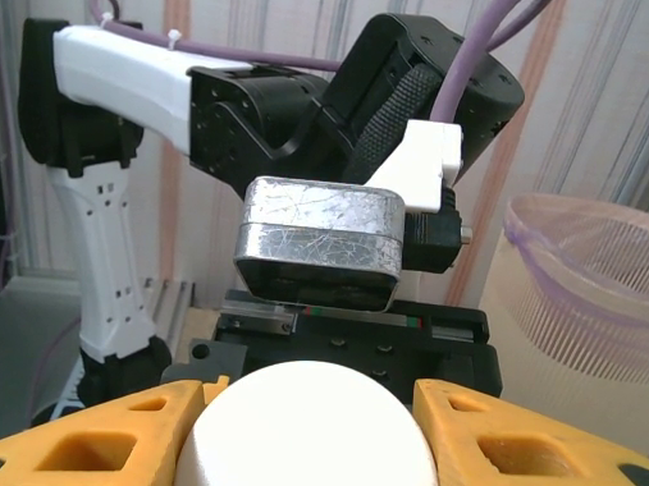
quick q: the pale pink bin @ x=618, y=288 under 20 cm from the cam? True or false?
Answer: false
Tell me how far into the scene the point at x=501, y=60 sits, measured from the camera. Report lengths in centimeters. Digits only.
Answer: 74.6
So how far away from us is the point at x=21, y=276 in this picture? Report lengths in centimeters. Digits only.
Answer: 81.4
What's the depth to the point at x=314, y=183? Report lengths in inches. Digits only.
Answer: 5.0
